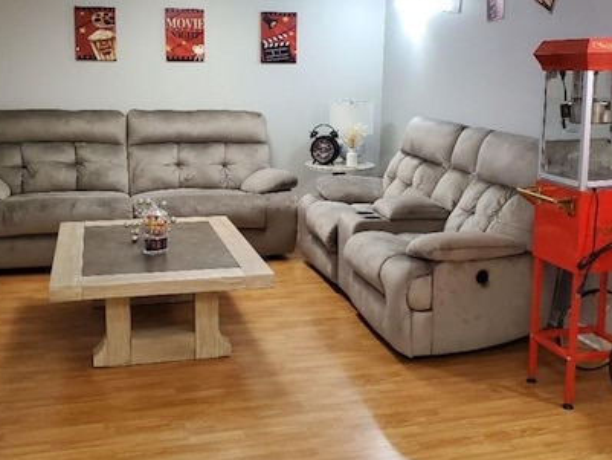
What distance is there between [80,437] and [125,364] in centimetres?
75

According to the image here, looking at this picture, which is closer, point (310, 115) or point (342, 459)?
point (342, 459)

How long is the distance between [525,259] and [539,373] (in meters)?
0.57

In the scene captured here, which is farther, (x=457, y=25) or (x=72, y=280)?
(x=457, y=25)

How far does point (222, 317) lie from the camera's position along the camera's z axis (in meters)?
4.44

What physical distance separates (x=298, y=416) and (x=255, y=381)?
403 mm

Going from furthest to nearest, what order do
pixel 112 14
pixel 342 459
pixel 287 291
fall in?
pixel 112 14 → pixel 287 291 → pixel 342 459

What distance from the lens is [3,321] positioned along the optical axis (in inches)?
170

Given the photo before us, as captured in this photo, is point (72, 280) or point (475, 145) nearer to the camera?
point (72, 280)

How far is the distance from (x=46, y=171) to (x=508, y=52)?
3.36 m

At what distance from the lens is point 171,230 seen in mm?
4459

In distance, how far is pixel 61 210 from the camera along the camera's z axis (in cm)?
518

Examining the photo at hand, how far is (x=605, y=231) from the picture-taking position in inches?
127

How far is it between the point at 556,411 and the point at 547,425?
0.50ft

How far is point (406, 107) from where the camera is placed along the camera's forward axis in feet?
20.2

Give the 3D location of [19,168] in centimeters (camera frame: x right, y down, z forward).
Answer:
(-212, -45, 559)

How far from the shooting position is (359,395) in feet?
11.4

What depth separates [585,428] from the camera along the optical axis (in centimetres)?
318

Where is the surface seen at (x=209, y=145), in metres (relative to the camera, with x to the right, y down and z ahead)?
(-0.76, -0.67, 6.06)

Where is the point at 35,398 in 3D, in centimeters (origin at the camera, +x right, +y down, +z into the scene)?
(-118, 73, 337)

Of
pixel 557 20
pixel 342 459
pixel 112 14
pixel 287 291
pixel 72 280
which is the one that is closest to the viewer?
pixel 342 459

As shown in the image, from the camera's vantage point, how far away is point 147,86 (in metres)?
6.11

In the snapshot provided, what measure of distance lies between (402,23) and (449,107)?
1.15 m
